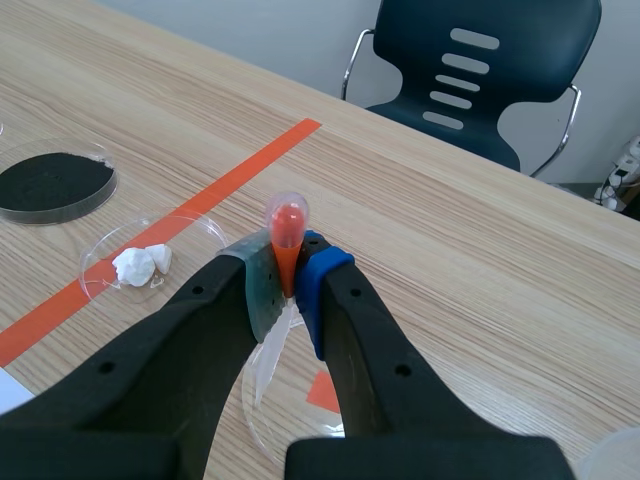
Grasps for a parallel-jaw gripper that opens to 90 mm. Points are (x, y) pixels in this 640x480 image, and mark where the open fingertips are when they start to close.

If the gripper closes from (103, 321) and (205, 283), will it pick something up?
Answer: No

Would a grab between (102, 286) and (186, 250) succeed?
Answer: Yes

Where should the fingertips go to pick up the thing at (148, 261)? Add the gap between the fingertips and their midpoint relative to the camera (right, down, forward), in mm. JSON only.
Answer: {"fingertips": [[101, 281], [186, 259]], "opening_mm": 52, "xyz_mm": [-115, 20, 248]}

